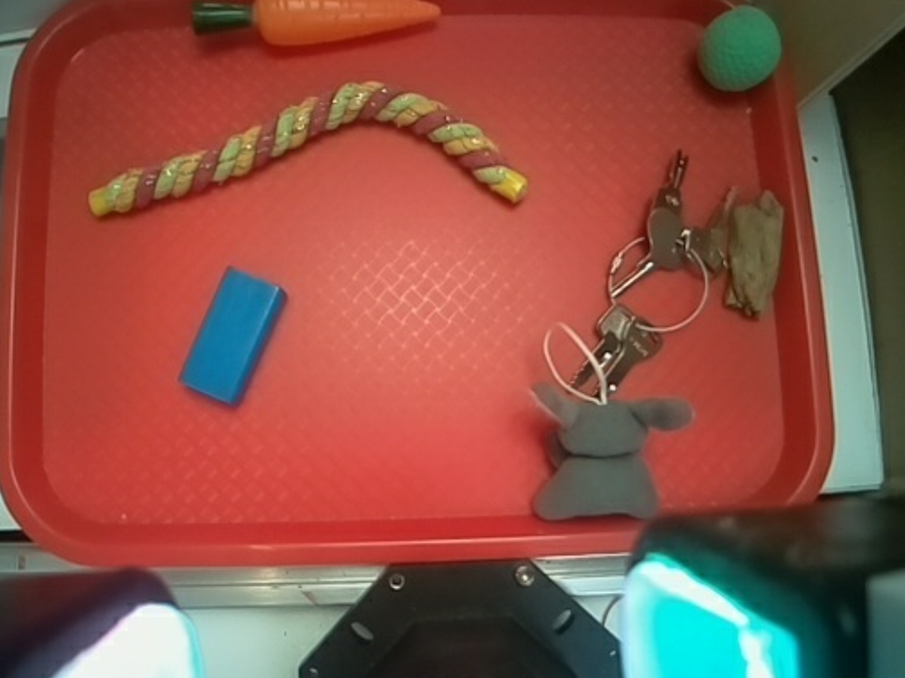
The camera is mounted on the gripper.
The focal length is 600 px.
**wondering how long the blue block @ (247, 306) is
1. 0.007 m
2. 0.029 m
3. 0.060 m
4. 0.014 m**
3

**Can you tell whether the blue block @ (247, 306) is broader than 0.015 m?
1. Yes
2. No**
1

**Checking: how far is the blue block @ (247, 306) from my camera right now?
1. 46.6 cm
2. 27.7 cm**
2

